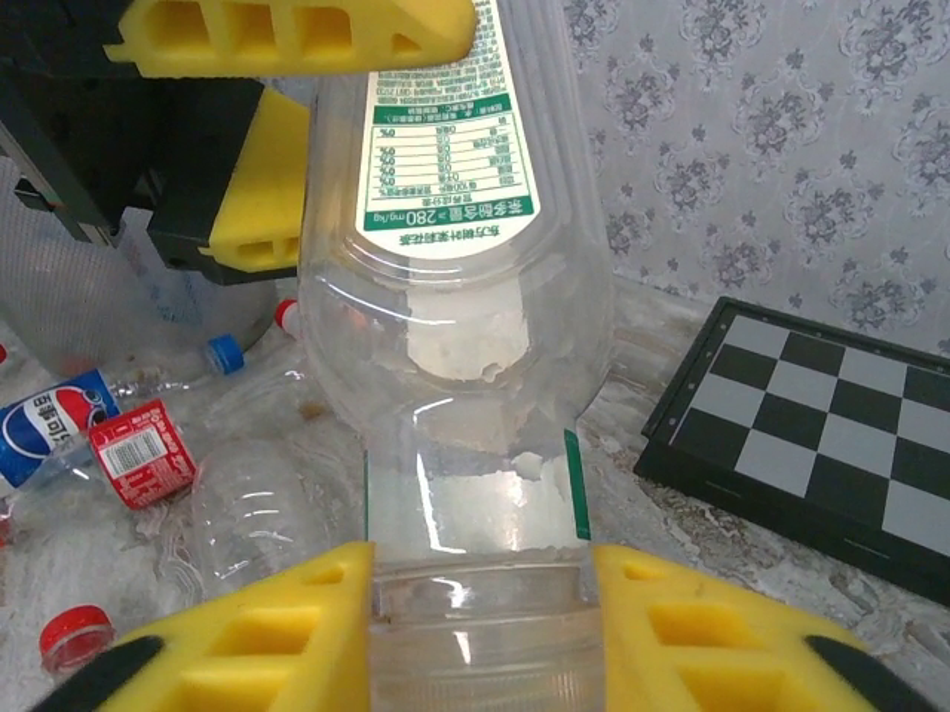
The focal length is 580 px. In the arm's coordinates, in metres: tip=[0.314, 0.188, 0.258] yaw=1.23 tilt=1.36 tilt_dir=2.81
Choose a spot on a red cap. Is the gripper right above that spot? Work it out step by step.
Red cap: at (70, 622)
Spot straight below the gripper: (483, 575)
Error right in the image: about -0.215 m
Error up in the image: about 0.099 m (measured in the arm's xy plane; from this camera angle, the point appears below the landing spot)
Image right, in the arm's axes = (cos(yaw), sin(yaw)) = (cos(1.23), sin(1.23)) = (0.334, 0.942)
Image up, in the arm's axes = (-sin(yaw), cos(yaw)) = (-0.942, 0.334)
Move = error right * image right + error up * image up = -0.215 * (0.334, 0.942) + 0.099 * (-0.942, 0.334) = (-0.165, -0.169) m
Target = tip + move = (0.314, 0.188) + (-0.165, -0.169) = (0.149, 0.019) m
Length of the move = sqrt((-0.165)^2 + (-0.169)^2) = 0.236 m
Lined up (within 0.02 m)? 0.236 >= 0.02, so no
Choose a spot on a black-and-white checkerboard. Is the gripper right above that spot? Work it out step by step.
Black-and-white checkerboard: at (806, 419)
Spot straight below the gripper: (483, 575)
Error right in the image: about 0.209 m
Error up in the image: about 0.222 m
Image right, in the arm's axes = (cos(yaw), sin(yaw)) = (cos(1.23), sin(1.23)) = (0.334, 0.942)
Image up, in the arm's axes = (-sin(yaw), cos(yaw)) = (-0.942, 0.334)
Move = error right * image right + error up * image up = 0.209 * (0.334, 0.942) + 0.222 * (-0.942, 0.334) = (-0.139, 0.271) m
Target = tip + move = (0.314, 0.188) + (-0.139, 0.271) = (0.175, 0.459) m
Length of the move = sqrt((-0.139)^2 + 0.271^2) = 0.305 m
Lined up (within 0.02 m)? 0.305 >= 0.02, so no
